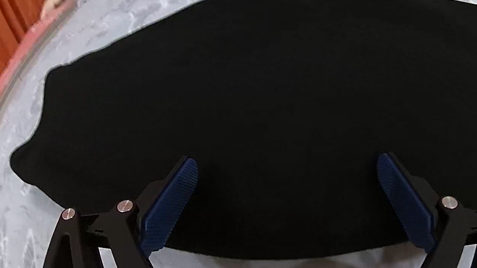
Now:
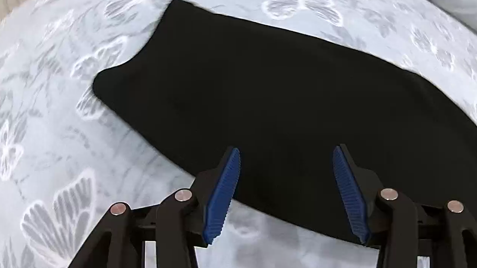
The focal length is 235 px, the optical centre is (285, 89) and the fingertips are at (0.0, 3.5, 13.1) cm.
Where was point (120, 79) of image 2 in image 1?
[37, 156]
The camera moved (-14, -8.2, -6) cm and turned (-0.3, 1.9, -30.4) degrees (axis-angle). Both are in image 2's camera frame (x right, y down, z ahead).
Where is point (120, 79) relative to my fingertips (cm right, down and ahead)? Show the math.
Same point in image 1: (37, 156)
Lens distortion: too large to triangulate
Depth ≈ 18.8 cm
Right of the camera ≈ -16.3 cm
Down from the camera ≈ -1.0 cm
From the fingertips = (right, down, depth) - fingertips = (-16.3, -1.0, 18.8) - (0.0, 3.5, 13.1) = (-16.3, -4.5, 5.7) cm
Between the fingers? no
